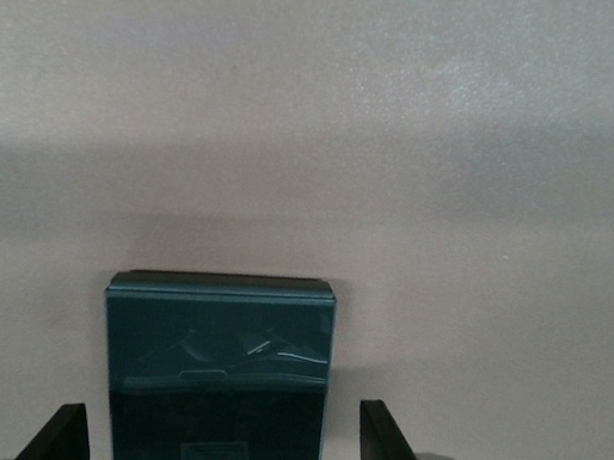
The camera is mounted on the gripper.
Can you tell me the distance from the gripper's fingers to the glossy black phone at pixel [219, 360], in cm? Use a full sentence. Distance from the claw tips to the glossy black phone at pixel [219, 360] is estimated at 3.4 cm.
